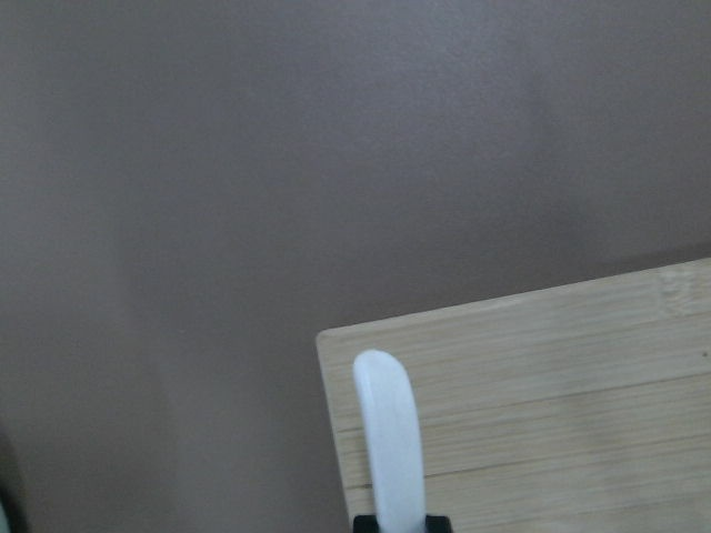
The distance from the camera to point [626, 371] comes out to 8 inches.
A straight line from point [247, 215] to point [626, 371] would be 7 inches long.
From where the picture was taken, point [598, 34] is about 9 inches away.
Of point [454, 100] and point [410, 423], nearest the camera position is point [410, 423].
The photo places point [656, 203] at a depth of 9 inches.
